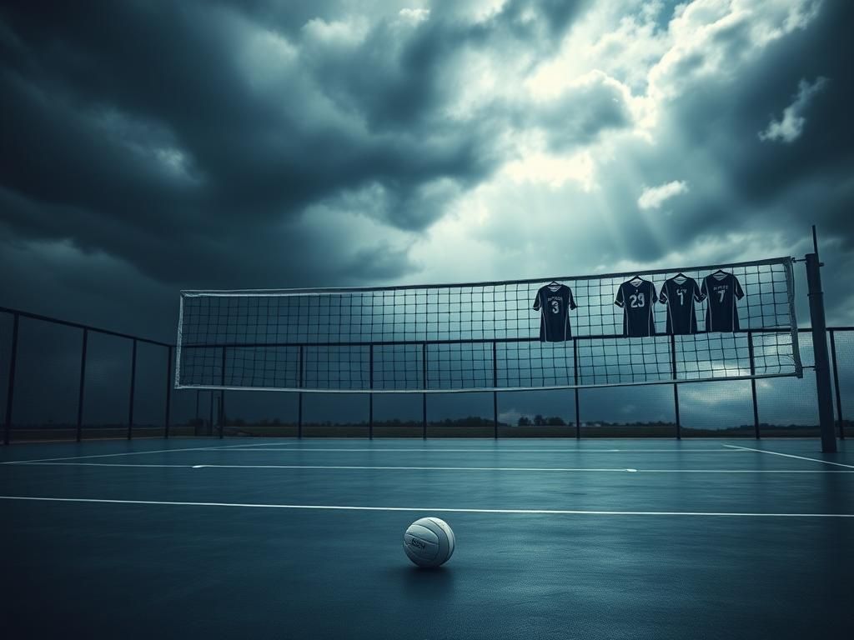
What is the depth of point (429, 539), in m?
2.898
